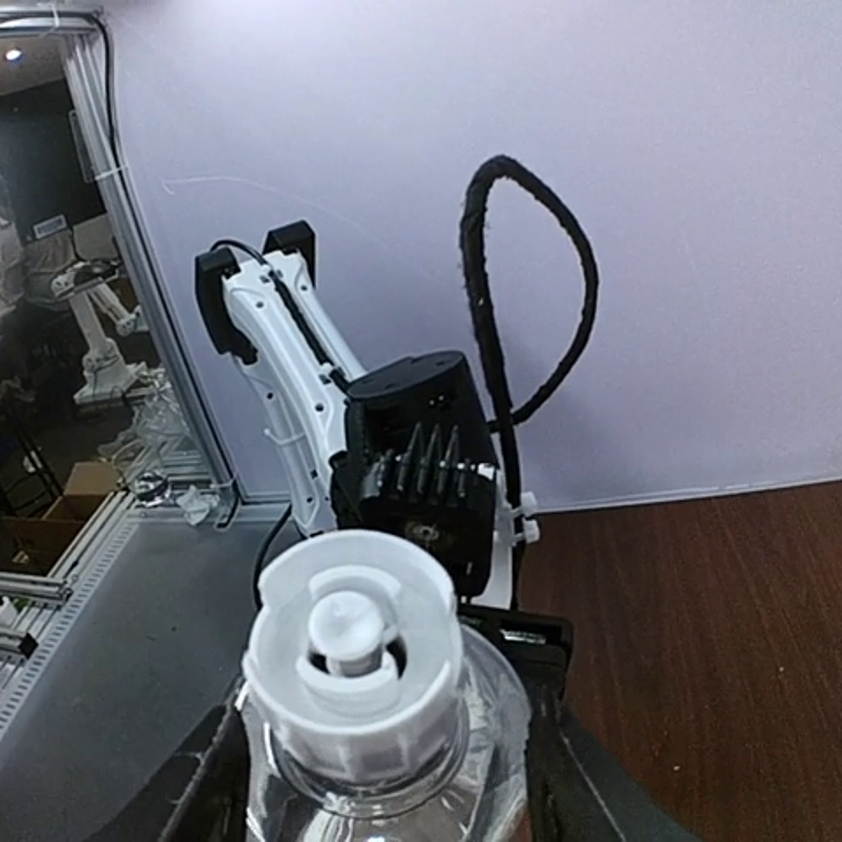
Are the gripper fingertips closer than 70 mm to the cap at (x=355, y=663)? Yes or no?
Yes.

